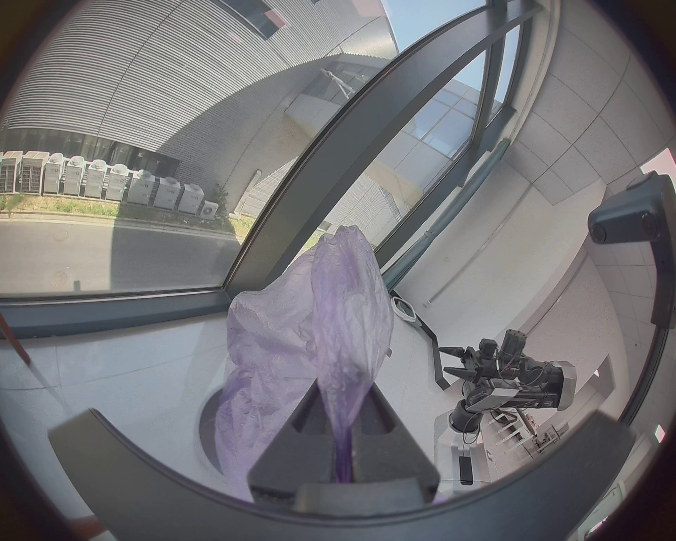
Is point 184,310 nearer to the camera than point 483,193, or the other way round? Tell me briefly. Point 184,310.
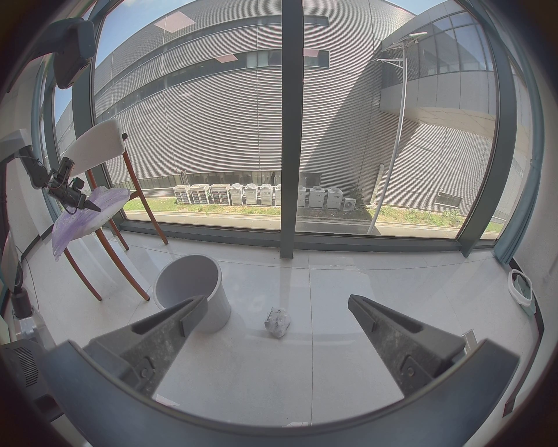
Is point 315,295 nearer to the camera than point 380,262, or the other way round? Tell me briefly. Point 315,295.
